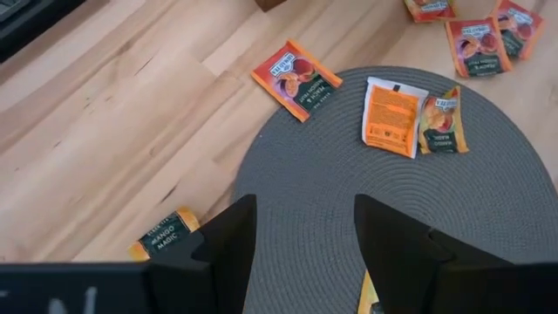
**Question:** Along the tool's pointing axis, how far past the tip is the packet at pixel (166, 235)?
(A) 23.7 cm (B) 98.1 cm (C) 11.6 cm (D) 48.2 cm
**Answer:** C

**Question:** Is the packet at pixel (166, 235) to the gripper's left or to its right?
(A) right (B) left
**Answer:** B

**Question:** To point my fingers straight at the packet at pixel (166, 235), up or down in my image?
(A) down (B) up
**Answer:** A

